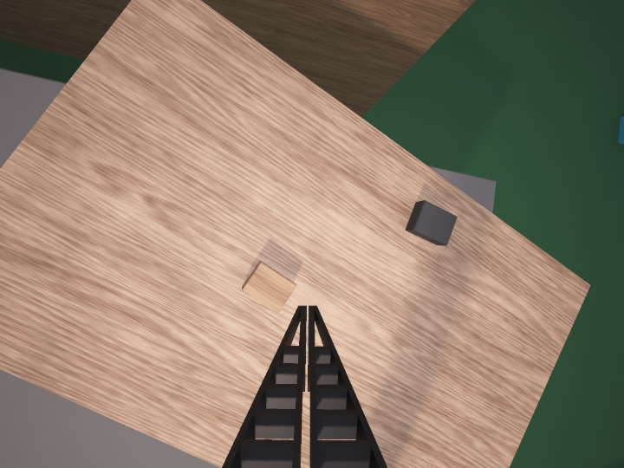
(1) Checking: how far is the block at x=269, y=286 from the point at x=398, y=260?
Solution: 16.0 cm
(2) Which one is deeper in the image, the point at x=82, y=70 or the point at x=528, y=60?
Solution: The point at x=528, y=60
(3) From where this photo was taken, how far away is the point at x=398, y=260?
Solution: 37.7 cm
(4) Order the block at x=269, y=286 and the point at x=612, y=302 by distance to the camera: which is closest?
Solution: The block at x=269, y=286
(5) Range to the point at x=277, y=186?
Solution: 34.7 cm
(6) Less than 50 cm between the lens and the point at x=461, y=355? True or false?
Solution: True
